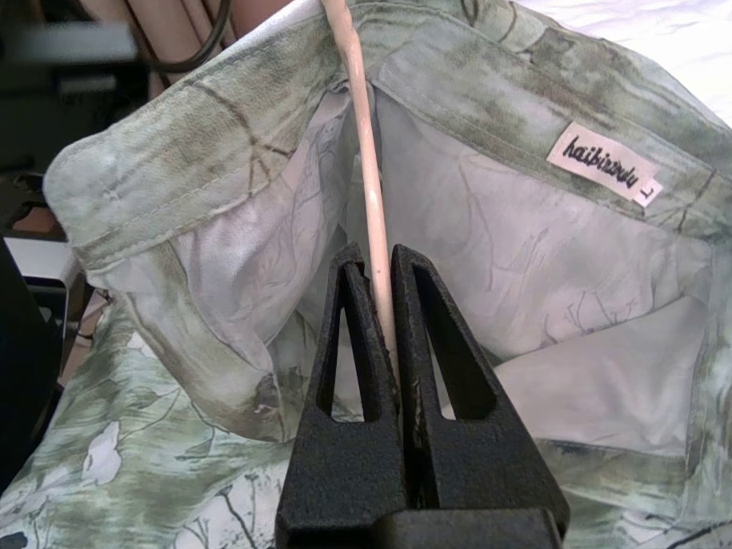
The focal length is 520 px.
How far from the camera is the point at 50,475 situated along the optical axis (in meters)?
0.327

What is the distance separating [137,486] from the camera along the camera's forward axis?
0.286 m

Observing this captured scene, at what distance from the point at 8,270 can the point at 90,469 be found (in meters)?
0.191

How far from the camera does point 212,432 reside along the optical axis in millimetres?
319

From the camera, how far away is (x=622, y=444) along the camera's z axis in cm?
23.8

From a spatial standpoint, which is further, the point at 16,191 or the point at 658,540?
the point at 16,191

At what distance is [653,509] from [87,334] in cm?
51.9

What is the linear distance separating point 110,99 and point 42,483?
0.278m

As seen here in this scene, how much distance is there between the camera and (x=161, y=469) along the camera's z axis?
0.298 meters

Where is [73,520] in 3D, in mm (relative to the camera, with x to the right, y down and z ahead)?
(-170, 143, 287)

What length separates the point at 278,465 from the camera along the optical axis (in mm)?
273

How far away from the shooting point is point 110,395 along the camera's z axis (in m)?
0.353

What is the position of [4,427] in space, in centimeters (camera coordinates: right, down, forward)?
(-29.7, 12.6, 40.4)

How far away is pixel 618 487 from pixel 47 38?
0.937 ft

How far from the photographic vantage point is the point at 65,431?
1.149 feet

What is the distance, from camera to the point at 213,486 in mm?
284

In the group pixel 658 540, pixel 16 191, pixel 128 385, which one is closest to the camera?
pixel 658 540

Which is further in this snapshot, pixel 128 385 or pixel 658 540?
pixel 128 385

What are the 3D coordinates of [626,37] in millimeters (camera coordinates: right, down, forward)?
(286, -262, 580)

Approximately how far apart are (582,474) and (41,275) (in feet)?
1.650

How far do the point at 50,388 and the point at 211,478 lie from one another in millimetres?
277

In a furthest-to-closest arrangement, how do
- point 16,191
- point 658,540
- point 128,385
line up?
point 16,191 > point 128,385 > point 658,540

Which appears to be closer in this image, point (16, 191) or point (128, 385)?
point (128, 385)
